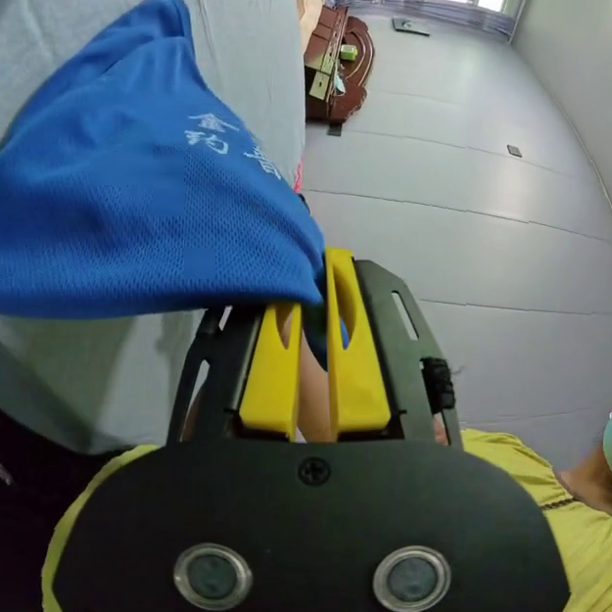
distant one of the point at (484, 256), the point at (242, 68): The point at (484, 256)
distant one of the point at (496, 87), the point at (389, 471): The point at (496, 87)
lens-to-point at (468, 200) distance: 1.52 metres
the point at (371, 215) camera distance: 1.49 metres
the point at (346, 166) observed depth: 1.58 metres
